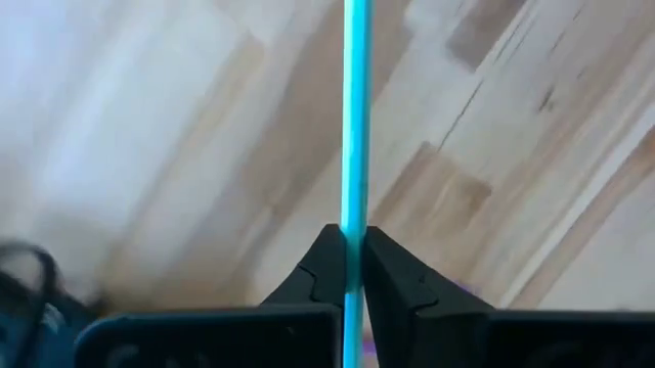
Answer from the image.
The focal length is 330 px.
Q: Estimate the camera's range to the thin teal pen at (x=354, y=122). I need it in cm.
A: Roughly 8.7 cm.
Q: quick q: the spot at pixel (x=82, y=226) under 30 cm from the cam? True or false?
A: true
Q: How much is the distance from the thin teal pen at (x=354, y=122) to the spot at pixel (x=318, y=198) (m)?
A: ~0.080 m
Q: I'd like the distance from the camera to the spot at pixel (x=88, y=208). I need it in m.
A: About 0.163 m from the camera.
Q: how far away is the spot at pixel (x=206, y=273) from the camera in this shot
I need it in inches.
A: It's roughly 6.6 in from the lens.
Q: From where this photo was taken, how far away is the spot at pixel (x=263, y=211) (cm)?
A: Roughly 16.4 cm.
